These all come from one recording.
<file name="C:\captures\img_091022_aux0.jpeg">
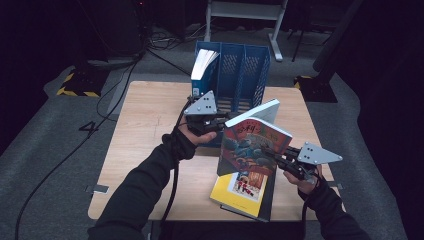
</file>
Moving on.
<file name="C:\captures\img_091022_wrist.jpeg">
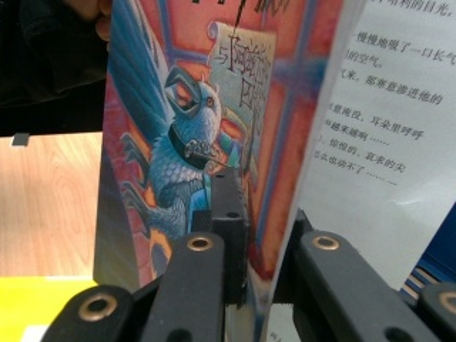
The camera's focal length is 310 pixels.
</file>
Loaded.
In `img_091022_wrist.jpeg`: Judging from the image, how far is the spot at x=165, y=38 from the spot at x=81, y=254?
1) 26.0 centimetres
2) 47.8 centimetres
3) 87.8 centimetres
1
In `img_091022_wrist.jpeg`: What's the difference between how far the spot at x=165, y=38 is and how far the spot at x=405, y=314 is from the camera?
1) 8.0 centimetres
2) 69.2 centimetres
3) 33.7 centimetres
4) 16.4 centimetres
1
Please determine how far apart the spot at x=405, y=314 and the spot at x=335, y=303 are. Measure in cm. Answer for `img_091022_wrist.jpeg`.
1.1 centimetres
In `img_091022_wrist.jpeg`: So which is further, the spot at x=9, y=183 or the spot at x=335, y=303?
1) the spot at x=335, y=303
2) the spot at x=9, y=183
2
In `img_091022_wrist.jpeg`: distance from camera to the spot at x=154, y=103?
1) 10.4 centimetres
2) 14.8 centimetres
2
